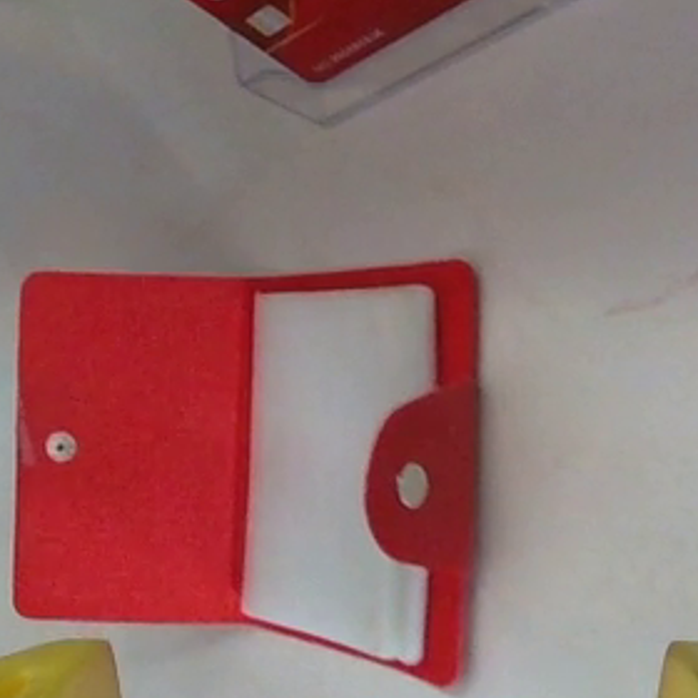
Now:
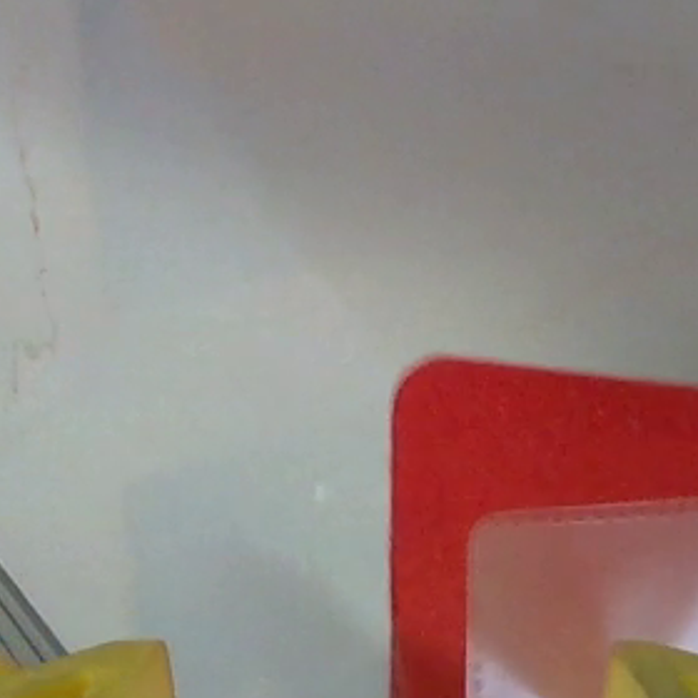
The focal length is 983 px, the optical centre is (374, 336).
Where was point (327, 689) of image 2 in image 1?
hidden
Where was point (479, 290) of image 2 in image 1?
hidden
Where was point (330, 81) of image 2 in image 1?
[64, 254]
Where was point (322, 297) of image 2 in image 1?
hidden
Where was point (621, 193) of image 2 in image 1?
[154, 263]
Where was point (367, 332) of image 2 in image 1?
hidden
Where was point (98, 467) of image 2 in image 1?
out of view
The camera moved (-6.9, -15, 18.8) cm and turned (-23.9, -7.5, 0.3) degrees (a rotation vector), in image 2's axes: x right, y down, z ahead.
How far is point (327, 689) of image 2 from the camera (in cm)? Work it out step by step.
Same point in image 1: hidden, so can't triangulate
Estimated depth ~ 23.5 cm
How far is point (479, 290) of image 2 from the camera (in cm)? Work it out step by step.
Same point in image 1: hidden, so can't triangulate
Estimated depth ~ 16.0 cm
